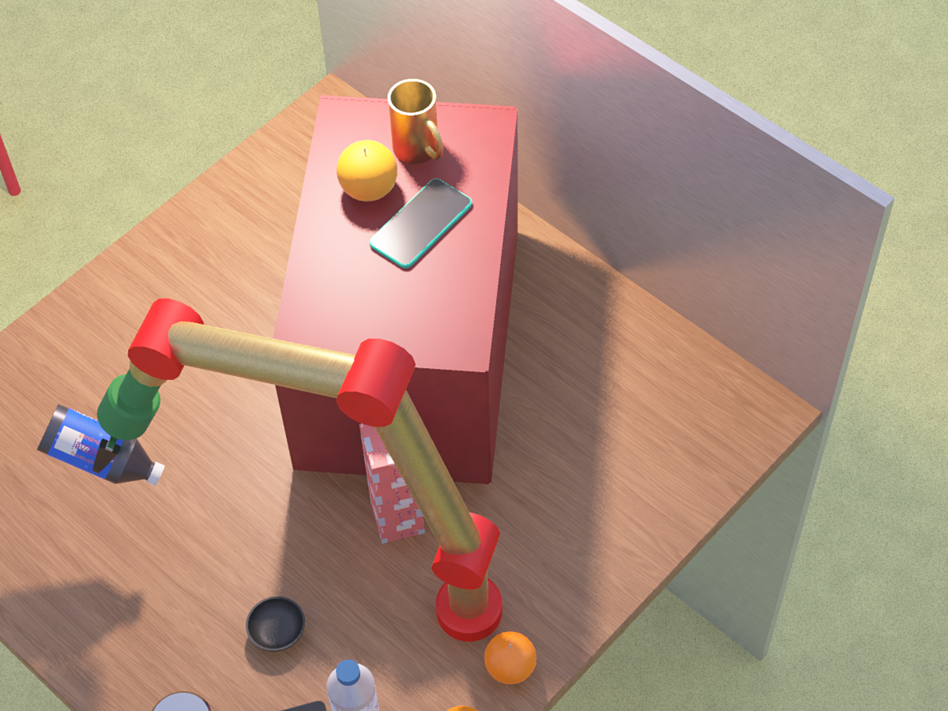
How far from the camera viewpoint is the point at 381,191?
94.62 inches

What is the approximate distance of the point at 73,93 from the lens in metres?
4.134

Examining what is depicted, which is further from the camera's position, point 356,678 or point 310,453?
point 310,453

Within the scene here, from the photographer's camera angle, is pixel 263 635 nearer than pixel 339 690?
No

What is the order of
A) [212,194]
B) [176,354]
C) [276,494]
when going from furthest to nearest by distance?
[212,194] → [276,494] → [176,354]

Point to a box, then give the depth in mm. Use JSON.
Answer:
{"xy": [389, 491], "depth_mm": 2358}

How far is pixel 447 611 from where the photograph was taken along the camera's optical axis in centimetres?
237.3

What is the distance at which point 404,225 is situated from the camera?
2407 mm

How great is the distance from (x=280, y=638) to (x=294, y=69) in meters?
2.075

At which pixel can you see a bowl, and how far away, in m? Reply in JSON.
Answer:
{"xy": [275, 623], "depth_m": 2.402}

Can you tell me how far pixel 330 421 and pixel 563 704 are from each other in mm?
1067

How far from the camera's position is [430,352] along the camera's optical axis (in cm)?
229.9

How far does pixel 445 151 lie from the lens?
2491mm

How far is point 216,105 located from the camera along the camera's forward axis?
4104mm

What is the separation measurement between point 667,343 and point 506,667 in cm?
60.5

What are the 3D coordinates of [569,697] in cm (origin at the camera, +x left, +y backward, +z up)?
(-17.8, -326.1, -63.6)

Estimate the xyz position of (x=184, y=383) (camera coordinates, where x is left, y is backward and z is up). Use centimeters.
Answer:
(43.4, -263.0, -4.2)

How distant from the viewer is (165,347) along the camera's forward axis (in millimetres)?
2109

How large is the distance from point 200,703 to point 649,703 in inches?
46.54
